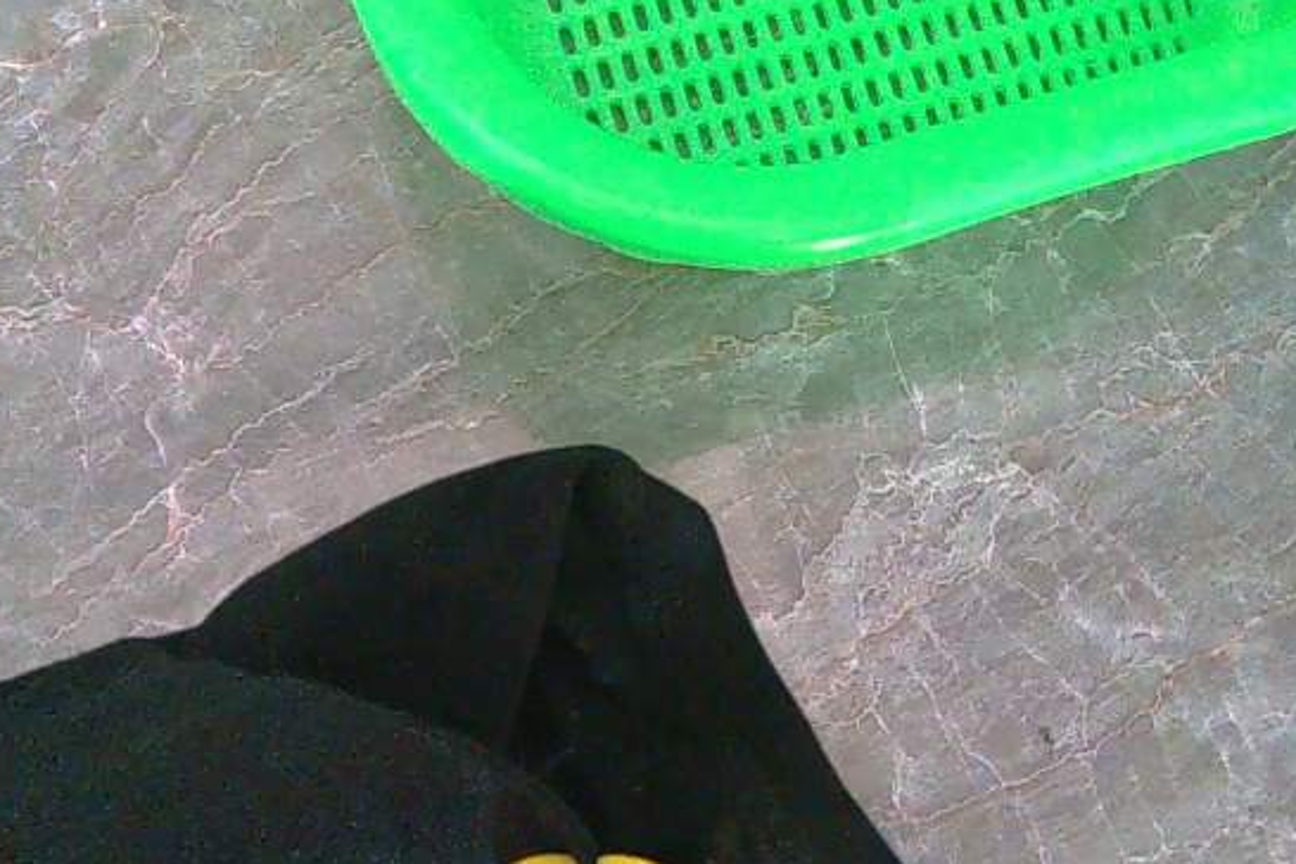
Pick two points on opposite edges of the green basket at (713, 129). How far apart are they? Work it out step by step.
Real size ≈ 13.9 cm
Edges: (430, 130), (1282, 130)
Size in the image = 1282 − 430 = 852 px
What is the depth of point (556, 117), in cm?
14.2
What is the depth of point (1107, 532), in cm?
24.1
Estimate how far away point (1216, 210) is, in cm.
24.9
